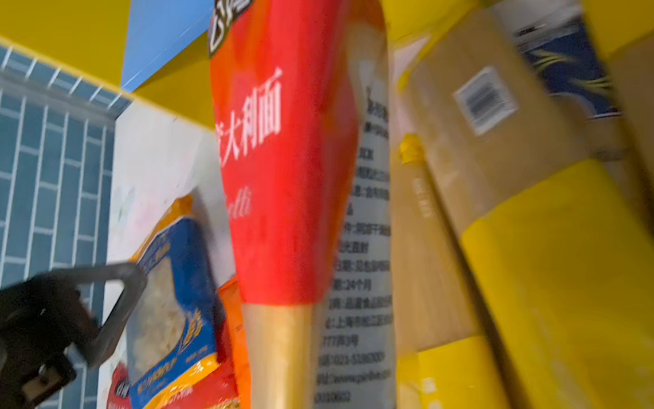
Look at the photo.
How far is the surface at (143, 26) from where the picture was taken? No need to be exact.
43 centimeters
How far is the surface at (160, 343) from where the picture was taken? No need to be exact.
45 centimeters
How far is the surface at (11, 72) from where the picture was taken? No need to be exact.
74 centimeters
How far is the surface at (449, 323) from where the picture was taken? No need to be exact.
26 centimeters
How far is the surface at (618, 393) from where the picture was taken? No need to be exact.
19 centimeters
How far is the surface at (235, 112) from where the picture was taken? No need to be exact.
9 centimeters
